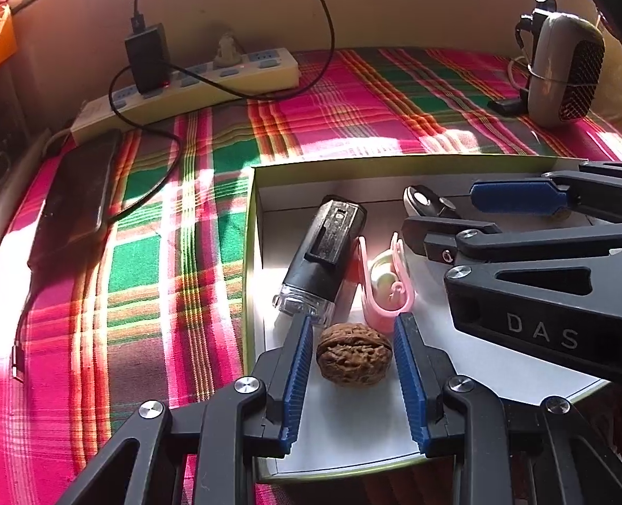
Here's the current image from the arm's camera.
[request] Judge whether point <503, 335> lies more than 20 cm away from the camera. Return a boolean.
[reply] false
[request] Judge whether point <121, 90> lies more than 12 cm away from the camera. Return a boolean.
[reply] true
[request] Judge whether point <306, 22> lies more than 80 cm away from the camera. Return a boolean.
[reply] false
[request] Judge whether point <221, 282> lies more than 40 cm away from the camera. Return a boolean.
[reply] false
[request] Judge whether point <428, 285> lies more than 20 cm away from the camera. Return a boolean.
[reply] false
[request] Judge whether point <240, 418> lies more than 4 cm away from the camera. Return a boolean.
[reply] true
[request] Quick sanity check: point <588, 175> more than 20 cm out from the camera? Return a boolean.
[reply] false
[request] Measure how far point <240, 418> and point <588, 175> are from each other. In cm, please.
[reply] 16.3 cm
